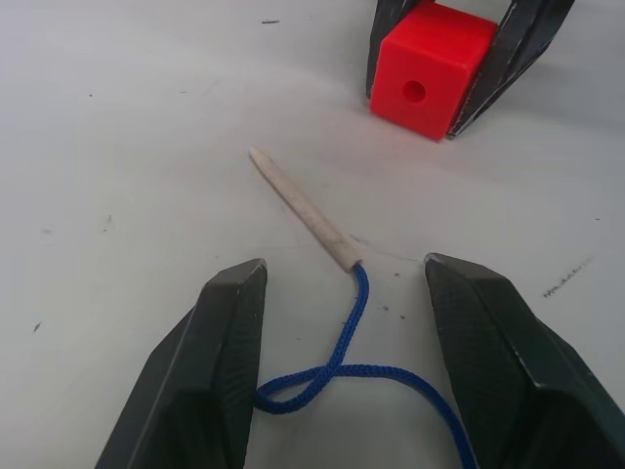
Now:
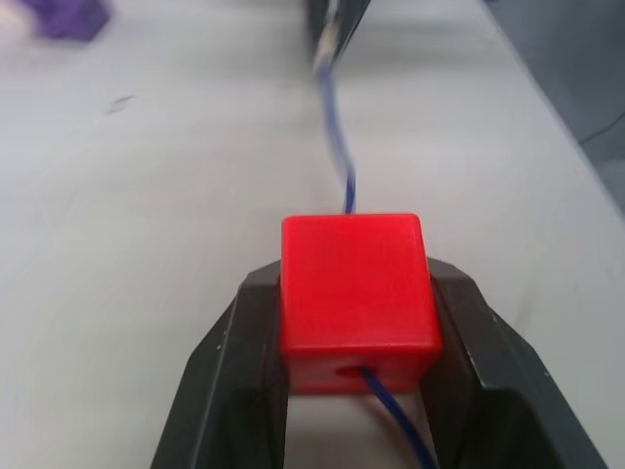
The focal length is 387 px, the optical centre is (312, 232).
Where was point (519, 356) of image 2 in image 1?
on the gripper
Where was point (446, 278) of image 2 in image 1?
on the gripper
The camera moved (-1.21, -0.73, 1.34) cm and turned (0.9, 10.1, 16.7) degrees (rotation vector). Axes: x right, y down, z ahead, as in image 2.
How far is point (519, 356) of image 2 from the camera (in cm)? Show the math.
In image 1: it moves with the camera, so can't triangulate
Depth ≈ 6.1 cm
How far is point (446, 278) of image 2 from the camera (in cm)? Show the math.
In image 1: it moves with the camera, so can't triangulate
Depth ≈ 7.7 cm
